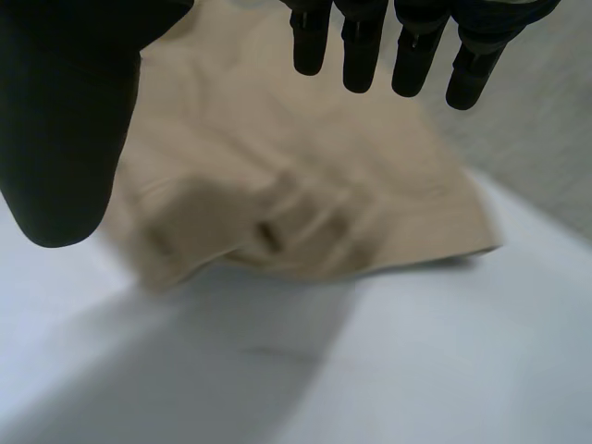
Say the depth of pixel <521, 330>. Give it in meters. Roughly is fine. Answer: 0.28 meters.
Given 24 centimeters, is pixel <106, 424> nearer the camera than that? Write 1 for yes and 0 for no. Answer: 1
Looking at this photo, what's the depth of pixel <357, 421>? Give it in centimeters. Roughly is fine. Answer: 16 centimeters.
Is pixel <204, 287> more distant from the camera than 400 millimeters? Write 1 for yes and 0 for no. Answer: 0
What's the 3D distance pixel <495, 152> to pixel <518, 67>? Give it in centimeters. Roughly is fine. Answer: 12 centimeters.
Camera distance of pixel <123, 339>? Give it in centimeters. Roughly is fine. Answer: 15 centimeters.
